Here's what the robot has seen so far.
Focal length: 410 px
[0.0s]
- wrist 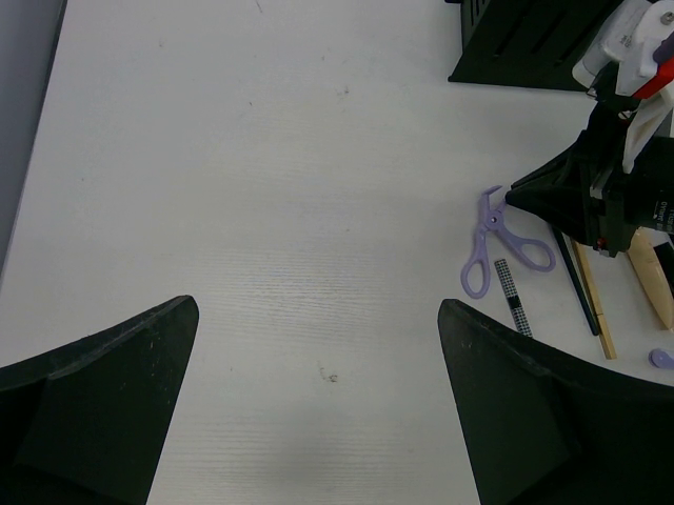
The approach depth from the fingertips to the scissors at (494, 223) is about 18.7 centimetres.
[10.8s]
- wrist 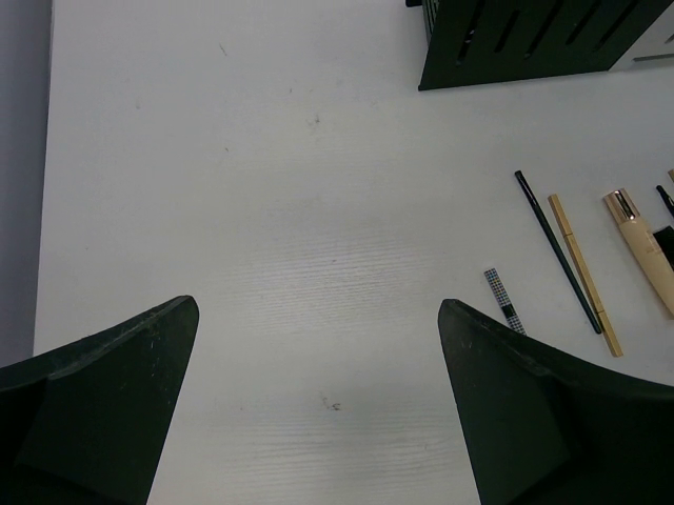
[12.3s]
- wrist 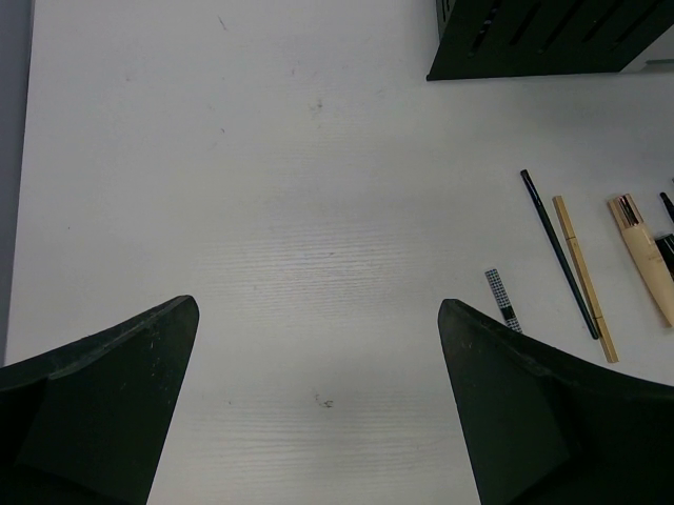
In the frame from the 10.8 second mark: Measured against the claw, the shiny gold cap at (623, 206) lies right.
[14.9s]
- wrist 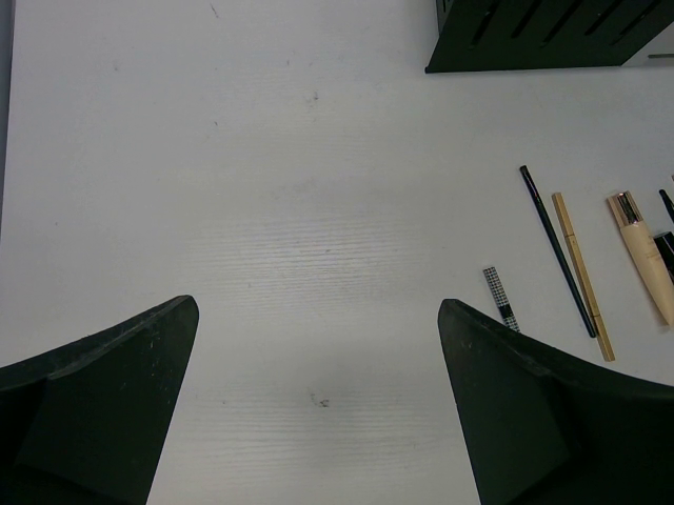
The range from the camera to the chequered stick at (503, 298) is 35.7 centimetres.
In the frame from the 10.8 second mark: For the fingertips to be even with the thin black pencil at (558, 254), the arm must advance 15.8 centimetres.
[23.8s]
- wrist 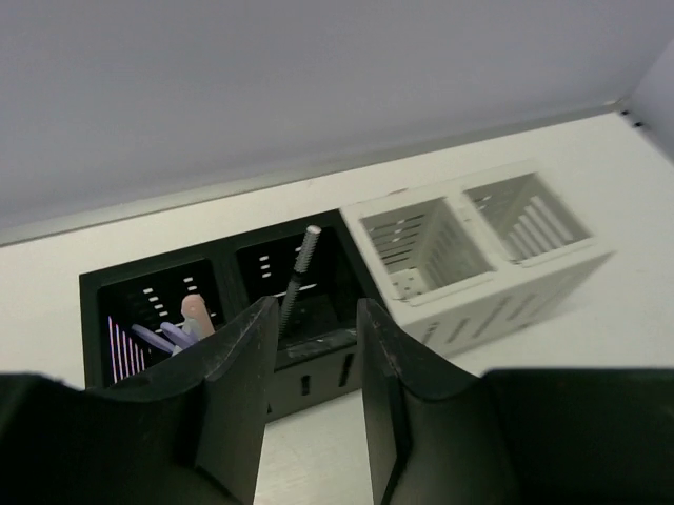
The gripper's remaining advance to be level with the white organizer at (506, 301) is 9.0 centimetres.
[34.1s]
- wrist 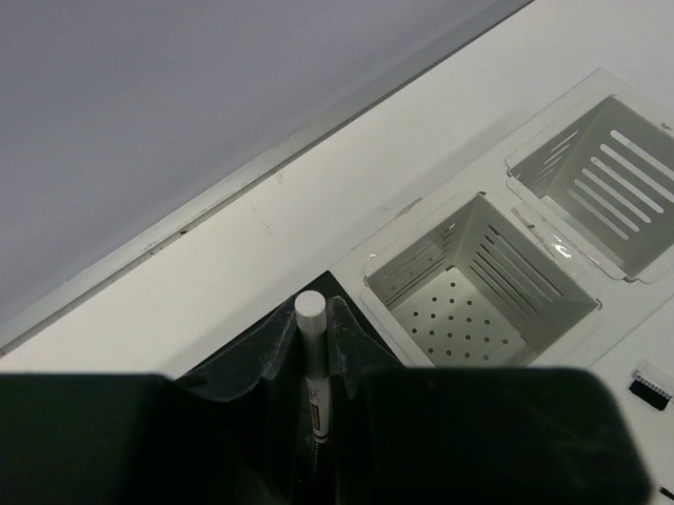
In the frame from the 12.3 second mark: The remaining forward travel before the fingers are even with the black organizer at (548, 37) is 27.7 centimetres.
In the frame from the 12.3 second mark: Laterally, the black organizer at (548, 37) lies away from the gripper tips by 18.3 centimetres to the right.
